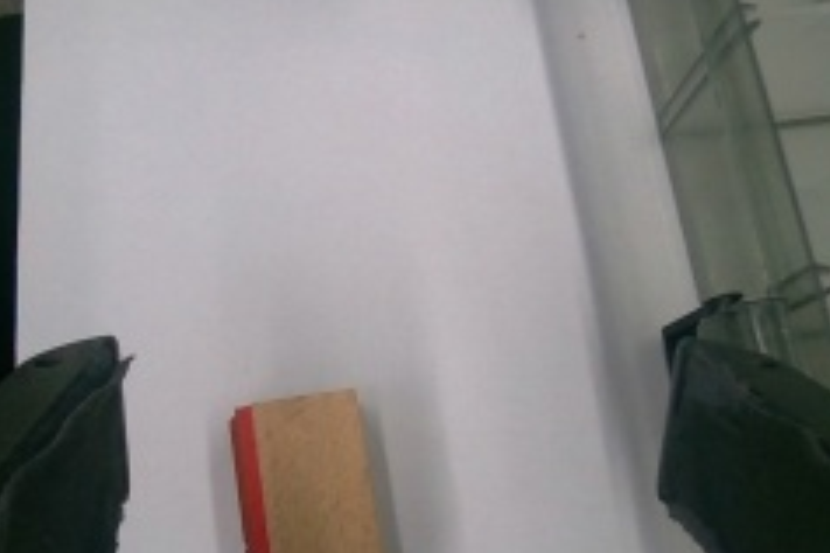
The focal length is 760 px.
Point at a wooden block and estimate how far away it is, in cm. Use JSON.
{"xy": [313, 551], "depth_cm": 13.8}
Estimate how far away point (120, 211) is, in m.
0.172
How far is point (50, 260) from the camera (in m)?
0.170
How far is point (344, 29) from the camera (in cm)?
18.1
